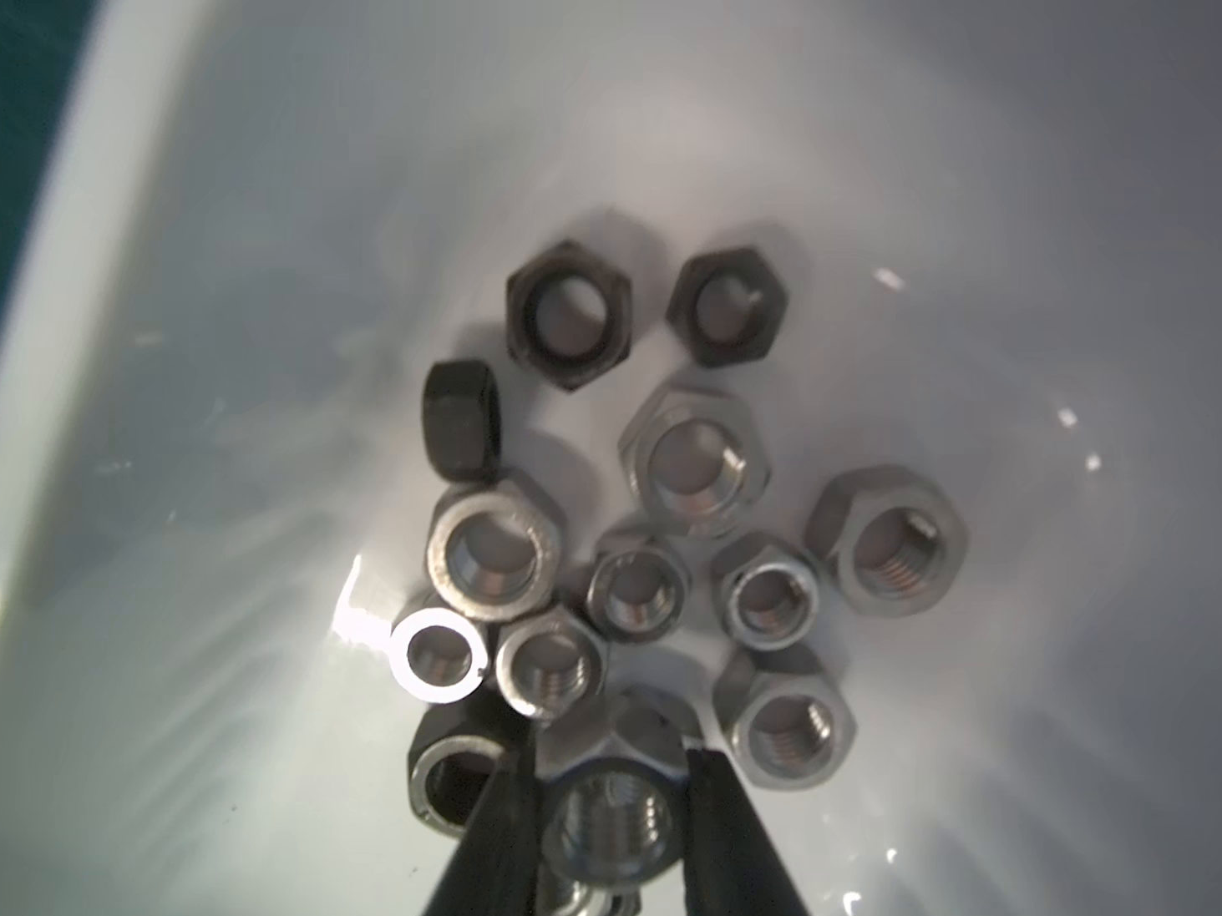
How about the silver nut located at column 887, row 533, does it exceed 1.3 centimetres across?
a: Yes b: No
a
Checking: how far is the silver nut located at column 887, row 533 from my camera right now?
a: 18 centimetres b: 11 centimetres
b
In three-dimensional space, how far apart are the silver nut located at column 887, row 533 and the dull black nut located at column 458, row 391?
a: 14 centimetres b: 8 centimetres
b
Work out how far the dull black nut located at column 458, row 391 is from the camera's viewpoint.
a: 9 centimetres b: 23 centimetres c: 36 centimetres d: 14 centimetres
a
